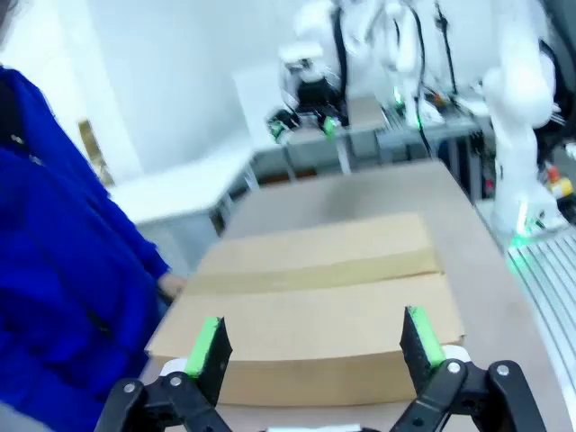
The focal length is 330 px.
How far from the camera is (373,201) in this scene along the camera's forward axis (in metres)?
0.757

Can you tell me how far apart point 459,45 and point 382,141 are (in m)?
1.412

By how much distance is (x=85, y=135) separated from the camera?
1.946m

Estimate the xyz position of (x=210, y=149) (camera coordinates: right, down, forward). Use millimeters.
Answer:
(-604, -551, 2449)

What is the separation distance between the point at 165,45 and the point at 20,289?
2249mm

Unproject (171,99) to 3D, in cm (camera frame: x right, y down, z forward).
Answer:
(-83.0, -86.5, 212.2)

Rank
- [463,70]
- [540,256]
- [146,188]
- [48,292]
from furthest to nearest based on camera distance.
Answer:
[463,70], [146,188], [540,256], [48,292]

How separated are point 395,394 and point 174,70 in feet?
7.965

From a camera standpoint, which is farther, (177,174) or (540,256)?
(177,174)

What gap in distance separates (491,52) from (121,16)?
284.3 cm

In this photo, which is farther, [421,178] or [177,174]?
[177,174]

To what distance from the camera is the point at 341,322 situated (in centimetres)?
32.5

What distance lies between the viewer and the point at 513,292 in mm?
399

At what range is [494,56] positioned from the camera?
211.0cm

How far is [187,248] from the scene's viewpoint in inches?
76.84

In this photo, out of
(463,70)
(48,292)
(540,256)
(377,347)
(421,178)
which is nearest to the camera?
(377,347)

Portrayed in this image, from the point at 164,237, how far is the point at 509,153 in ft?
5.977

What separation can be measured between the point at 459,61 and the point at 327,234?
8.233 ft

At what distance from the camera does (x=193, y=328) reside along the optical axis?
0.373m

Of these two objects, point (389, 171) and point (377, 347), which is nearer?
point (377, 347)

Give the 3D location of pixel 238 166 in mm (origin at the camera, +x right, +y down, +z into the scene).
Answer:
(-205, -222, 1322)

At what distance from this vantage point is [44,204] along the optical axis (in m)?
0.402

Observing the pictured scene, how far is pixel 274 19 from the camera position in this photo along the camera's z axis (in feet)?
7.614
